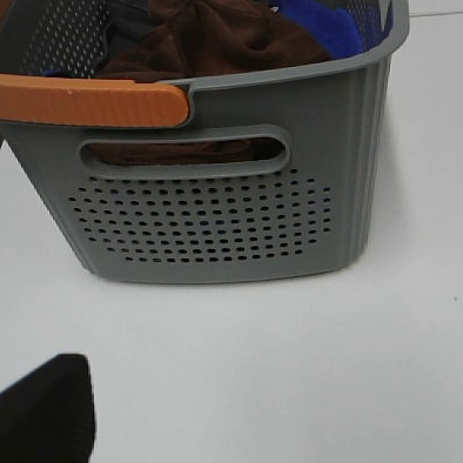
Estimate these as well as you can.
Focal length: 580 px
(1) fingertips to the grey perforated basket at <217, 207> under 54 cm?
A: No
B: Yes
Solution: B
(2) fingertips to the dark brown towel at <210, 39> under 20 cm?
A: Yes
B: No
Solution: B
